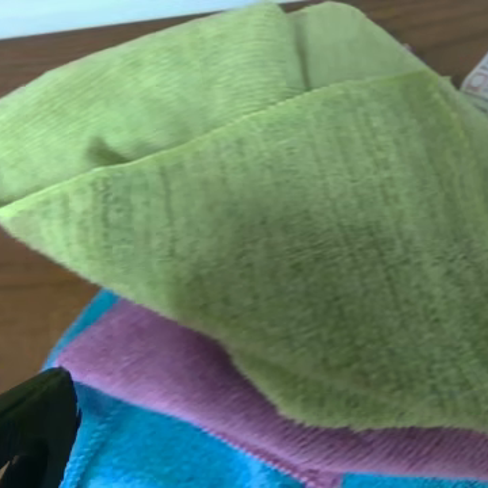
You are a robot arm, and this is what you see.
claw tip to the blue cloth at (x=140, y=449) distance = 3.9 inches
